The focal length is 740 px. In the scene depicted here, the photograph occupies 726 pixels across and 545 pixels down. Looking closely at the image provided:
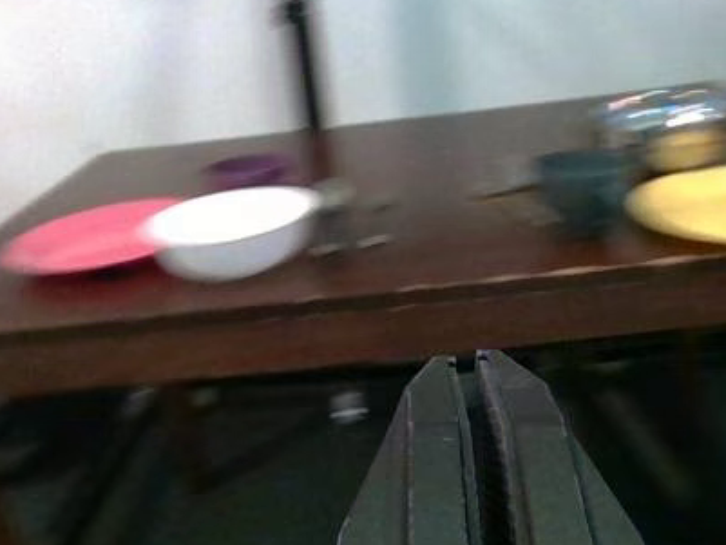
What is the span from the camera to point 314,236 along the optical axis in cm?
68.2

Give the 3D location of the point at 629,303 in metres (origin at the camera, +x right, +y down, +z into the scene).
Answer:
(0.202, 0.023, 0.548)

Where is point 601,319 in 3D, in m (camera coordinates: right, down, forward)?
(0.183, 0.036, 0.554)

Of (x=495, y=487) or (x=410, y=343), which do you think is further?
(x=410, y=343)

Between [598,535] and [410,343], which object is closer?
[598,535]

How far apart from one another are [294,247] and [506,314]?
0.639 ft

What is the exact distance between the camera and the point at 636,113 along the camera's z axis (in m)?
0.738

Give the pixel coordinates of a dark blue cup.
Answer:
(587, 191)

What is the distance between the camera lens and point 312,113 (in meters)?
1.262

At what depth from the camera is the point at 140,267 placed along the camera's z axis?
2.243ft

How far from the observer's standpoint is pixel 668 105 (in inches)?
28.95

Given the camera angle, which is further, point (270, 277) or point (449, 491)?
point (270, 277)

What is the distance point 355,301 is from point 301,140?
0.578 metres

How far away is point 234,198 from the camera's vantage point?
69.2 cm

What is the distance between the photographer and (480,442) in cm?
7.9

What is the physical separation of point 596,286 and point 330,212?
0.977ft

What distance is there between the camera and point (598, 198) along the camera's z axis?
1.964ft

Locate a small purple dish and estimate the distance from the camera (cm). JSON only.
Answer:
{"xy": [247, 172], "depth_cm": 75.9}

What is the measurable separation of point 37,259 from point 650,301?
0.560 metres
